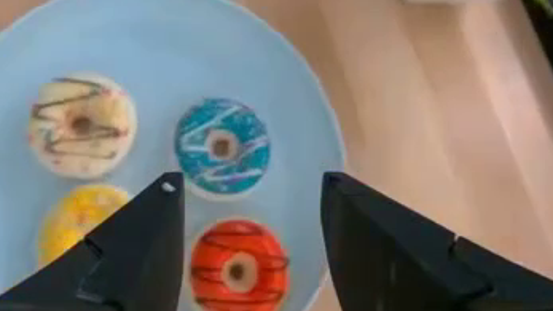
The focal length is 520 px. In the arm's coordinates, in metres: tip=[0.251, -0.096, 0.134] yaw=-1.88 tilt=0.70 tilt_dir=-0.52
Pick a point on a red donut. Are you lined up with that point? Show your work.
Red donut: at (238, 270)
Where the gripper would land if lowered vertically: (183, 249)
Gap right in the picture ~ 0.022 m
Gap up in the picture ~ -0.010 m
Picture right, in the arm's axes = (cos(yaw), sin(yaw)) = (cos(-1.88), sin(-1.88)) = (-0.304, -0.953)
Picture up, in the arm's axes = (-sin(yaw), cos(yaw)) = (0.953, -0.304)
Move = gap right * picture right + gap up * picture up = 0.022 * (-0.304, -0.953) + (-0.010) * (0.953, -0.304) = (-0.016, -0.018) m
New position = tip + move = (0.251, -0.096) + (-0.016, -0.018) = (0.235, -0.114) m
Length of the move = sqrt((-0.016)**2 + (-0.018)**2) = 0.024 m
Lined up (within 0.02 m)? 0.024 >= 0.02, so no
